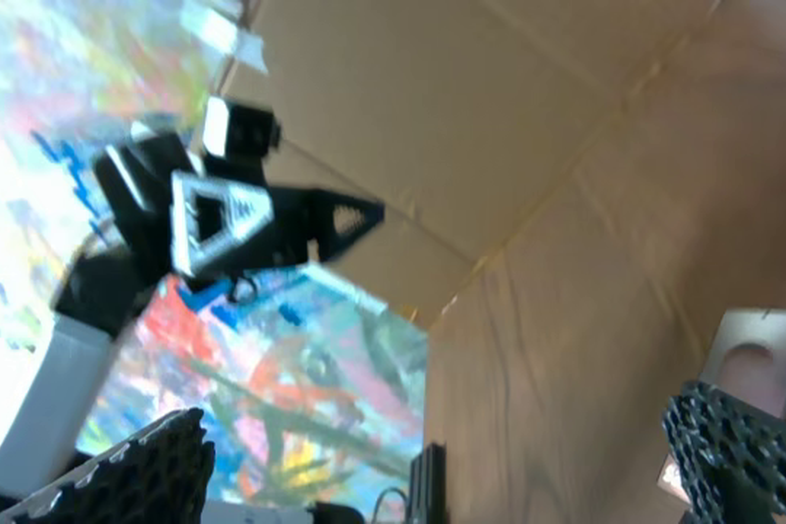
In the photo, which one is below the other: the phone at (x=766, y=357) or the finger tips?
The finger tips.
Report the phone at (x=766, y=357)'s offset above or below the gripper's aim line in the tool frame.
Down: 14.4 cm.
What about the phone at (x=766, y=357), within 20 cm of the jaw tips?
No.
